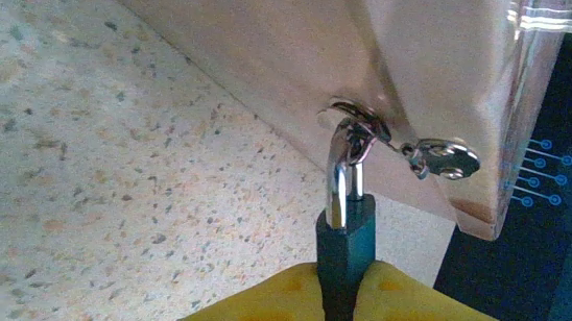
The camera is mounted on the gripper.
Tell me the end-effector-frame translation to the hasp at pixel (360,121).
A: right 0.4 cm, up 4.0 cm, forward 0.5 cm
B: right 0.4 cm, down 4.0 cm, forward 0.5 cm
A
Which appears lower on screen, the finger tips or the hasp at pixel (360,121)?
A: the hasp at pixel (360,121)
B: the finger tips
B
